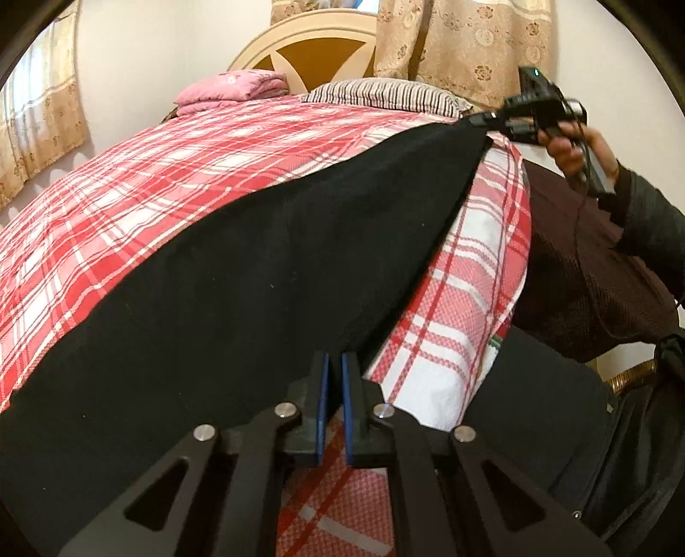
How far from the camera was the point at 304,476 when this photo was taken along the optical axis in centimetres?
9.9

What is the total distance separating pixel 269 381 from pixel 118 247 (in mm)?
216

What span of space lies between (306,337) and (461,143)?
0.990 feet

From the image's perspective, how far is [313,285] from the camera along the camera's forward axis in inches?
6.10

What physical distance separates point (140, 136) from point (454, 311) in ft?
4.221

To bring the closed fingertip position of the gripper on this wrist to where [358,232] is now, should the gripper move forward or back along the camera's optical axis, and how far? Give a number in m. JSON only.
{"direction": "forward", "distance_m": 0.055}

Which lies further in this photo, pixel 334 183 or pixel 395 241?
pixel 334 183

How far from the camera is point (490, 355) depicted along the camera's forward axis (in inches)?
7.68

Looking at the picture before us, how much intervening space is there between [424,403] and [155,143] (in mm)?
858

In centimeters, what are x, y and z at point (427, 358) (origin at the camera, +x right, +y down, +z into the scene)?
(5.3, 3.7, 13.8)

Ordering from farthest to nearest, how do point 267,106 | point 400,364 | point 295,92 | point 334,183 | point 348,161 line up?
point 295,92
point 267,106
point 348,161
point 334,183
point 400,364

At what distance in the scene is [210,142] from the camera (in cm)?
42.9

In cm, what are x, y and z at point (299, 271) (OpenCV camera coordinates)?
(-2.1, -1.3, 16.0)

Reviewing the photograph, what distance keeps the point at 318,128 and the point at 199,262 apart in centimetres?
44.0

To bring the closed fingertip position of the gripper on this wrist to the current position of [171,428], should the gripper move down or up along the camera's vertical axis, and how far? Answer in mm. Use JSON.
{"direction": "down", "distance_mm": 31}

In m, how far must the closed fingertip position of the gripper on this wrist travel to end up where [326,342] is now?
0.010

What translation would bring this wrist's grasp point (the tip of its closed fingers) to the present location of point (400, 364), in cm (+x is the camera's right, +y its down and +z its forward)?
(3.7, 0.5, 0.6)

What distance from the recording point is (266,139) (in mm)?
413

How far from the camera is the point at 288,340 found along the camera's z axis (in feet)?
0.439

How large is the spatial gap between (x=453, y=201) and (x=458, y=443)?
0.211 metres

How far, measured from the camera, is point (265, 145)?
1.250 feet

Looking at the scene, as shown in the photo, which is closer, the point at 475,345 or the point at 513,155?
the point at 475,345

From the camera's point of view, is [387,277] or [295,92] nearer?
[387,277]

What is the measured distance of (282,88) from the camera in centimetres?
107.7

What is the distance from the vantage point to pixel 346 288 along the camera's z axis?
0.155 meters

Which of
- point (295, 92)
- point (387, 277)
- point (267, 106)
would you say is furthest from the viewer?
point (295, 92)

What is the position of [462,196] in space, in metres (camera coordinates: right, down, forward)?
(0.126, -0.095, 0.223)
